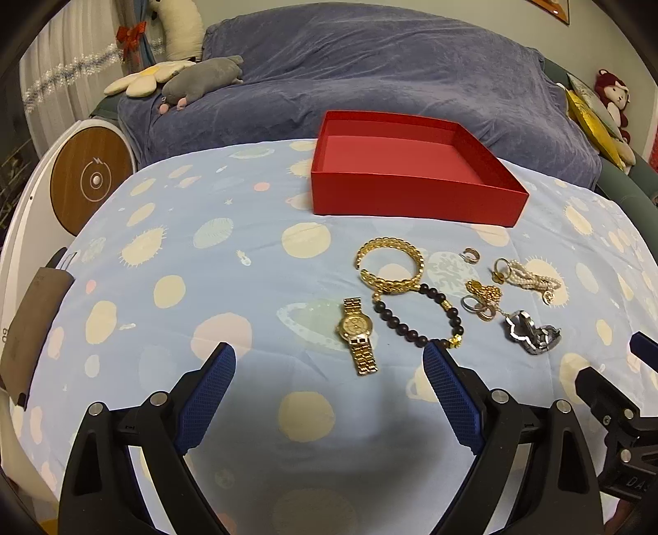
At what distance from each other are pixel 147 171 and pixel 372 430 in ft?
1.86

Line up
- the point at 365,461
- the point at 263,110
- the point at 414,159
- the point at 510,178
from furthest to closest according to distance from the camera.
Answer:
the point at 263,110 > the point at 414,159 > the point at 510,178 > the point at 365,461

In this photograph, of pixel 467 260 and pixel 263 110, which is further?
pixel 263 110

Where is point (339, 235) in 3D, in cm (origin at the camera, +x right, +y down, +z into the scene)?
(0.8, -3.9, 23.7)

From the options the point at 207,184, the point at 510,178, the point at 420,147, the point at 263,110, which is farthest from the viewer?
the point at 263,110

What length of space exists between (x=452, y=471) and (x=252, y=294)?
0.19m

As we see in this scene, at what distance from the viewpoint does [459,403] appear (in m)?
0.07

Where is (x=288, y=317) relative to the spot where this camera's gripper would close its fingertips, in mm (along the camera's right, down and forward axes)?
(-30, -5, 53)

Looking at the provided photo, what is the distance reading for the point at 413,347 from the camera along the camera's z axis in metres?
0.17

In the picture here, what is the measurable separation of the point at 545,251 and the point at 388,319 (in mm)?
227

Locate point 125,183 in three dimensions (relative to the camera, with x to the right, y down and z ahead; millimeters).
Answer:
(-429, -195, 376)

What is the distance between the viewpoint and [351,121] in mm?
379

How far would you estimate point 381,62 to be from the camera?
0.84 m

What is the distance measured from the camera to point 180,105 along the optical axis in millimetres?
747

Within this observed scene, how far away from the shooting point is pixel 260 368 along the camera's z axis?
158mm

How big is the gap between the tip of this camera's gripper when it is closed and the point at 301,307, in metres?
0.06

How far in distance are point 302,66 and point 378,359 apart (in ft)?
4.31

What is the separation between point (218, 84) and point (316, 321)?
122.8cm

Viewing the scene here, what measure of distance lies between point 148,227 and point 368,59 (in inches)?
45.76

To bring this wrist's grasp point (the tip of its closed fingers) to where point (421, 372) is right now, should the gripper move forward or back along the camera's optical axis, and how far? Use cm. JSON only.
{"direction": "forward", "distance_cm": 2.3}

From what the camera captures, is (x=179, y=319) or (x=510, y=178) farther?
(x=510, y=178)

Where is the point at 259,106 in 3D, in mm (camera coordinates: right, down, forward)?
(-251, -598, 727)

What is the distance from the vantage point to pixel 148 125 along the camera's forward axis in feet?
2.46

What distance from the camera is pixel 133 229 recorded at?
26.5 cm

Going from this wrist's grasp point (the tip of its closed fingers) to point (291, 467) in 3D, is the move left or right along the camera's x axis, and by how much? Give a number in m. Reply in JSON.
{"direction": "left", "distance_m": 0.023}

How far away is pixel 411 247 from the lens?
0.704ft

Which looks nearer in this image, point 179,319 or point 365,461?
point 365,461
